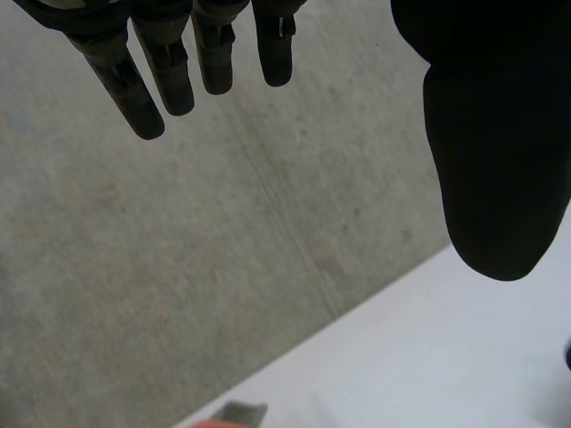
(1) How far away from the viewer does pixel (348, 17) sit?
Solution: around 70.5 centimeters
(2) Depth estimate for pixel (437, 370), please.
Solution: around 41.9 centimeters
(3) Find the depth of pixel (495, 342).
Solution: around 41.3 centimeters
